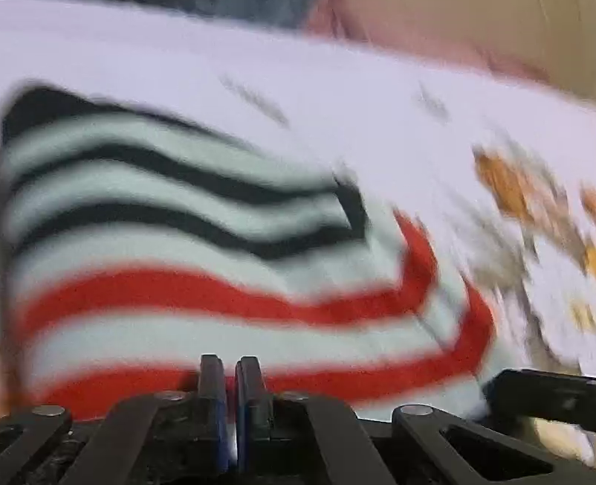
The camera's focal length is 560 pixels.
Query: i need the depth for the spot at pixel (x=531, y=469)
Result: 7.9 centimetres
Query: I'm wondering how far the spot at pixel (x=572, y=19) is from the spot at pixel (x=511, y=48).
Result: 41.1 centimetres
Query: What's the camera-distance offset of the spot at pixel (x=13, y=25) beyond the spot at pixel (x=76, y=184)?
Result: 17.1 centimetres
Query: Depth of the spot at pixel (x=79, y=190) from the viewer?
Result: 19.6 centimetres
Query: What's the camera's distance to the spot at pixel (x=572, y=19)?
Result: 220.0 centimetres
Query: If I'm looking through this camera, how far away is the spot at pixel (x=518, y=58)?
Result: 222.0 centimetres
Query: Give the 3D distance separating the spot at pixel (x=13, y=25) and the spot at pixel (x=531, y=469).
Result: 43.9 centimetres
